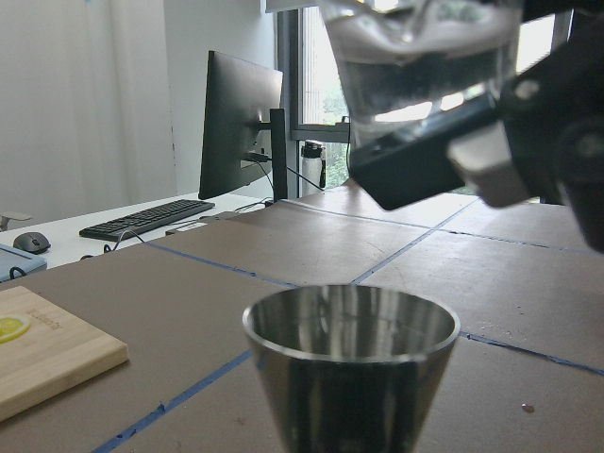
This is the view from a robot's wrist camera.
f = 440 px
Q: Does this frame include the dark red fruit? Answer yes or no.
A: no
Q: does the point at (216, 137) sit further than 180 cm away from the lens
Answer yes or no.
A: no
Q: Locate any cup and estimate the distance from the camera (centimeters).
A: (421, 46), 16.5 cm
